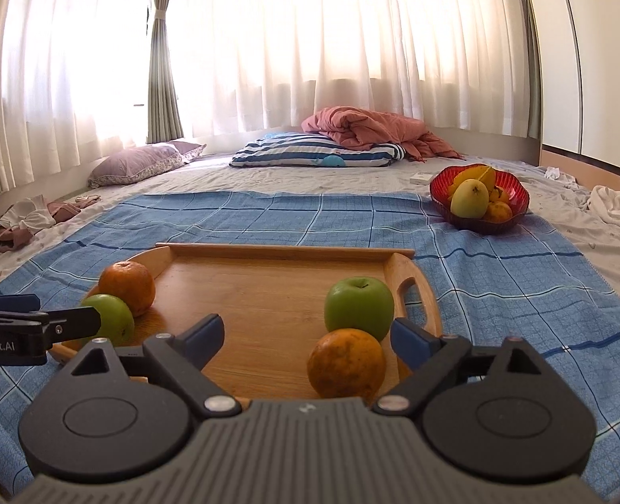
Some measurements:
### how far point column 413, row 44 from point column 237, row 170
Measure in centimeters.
I get 115.7 cm.

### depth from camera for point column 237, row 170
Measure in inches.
It's roughly 44.5 in from the lens.

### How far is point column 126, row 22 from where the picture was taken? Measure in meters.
About 1.147 m from the camera.

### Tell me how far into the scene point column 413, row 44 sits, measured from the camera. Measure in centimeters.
123.5 cm or so.

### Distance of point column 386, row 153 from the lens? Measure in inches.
I'd estimate 40.7 in.

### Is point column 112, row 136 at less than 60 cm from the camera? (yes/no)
no

